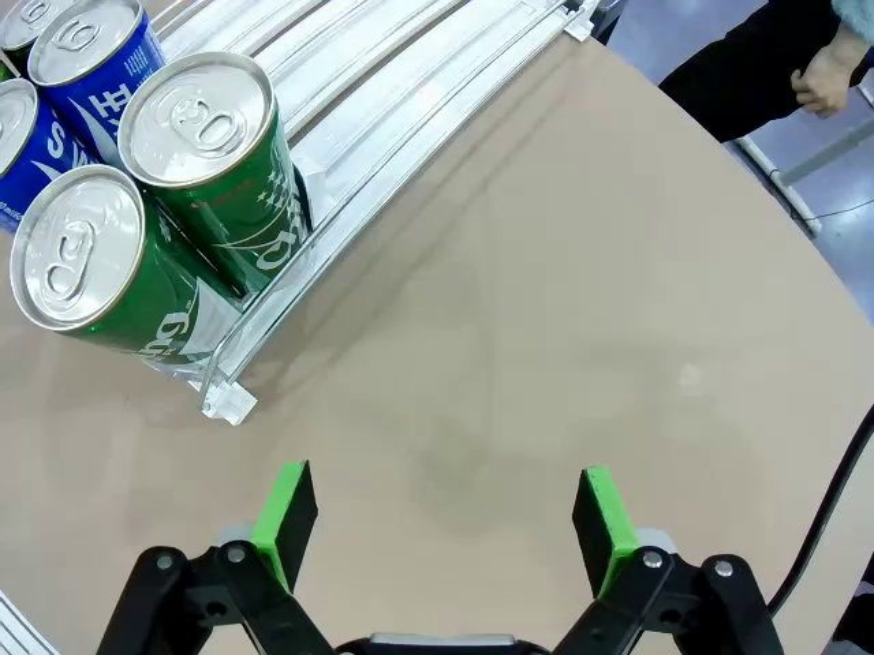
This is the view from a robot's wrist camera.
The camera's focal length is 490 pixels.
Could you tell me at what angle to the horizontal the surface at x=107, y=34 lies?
4°
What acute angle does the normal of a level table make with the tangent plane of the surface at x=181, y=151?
85°
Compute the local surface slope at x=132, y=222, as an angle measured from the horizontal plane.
5°
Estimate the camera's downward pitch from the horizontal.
77°
